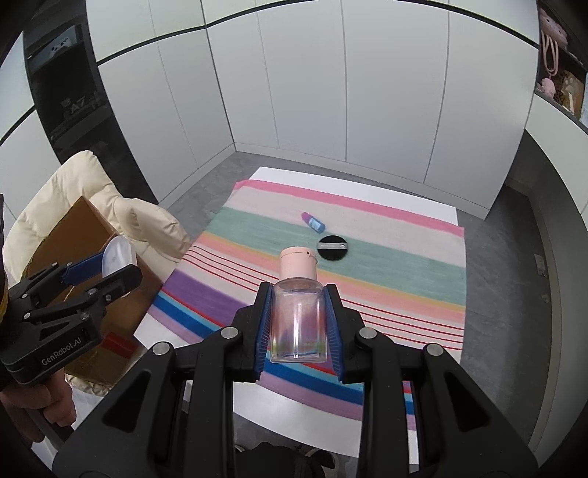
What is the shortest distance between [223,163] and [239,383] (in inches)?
61.83

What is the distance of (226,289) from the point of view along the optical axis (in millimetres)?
383

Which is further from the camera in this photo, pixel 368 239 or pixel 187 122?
pixel 187 122

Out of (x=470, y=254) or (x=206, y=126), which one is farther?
(x=206, y=126)

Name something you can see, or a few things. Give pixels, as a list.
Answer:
- clear pink-capped bottle [298, 313]

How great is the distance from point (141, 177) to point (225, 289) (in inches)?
43.37

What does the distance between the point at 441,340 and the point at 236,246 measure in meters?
0.417

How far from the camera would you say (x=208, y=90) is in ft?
3.983

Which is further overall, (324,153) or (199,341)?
(324,153)

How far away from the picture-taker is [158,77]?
0.868 meters

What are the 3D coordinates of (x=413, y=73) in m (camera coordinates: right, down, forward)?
(0.517, -0.685, 0.701)

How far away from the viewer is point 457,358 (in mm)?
245

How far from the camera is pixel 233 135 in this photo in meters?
1.572

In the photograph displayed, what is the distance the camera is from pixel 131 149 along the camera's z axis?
938 mm

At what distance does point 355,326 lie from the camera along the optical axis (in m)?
0.085

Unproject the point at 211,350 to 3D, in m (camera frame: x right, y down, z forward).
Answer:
(-0.029, 0.041, 0.066)

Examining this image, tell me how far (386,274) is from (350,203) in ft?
0.614

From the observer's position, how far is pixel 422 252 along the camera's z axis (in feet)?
1.269
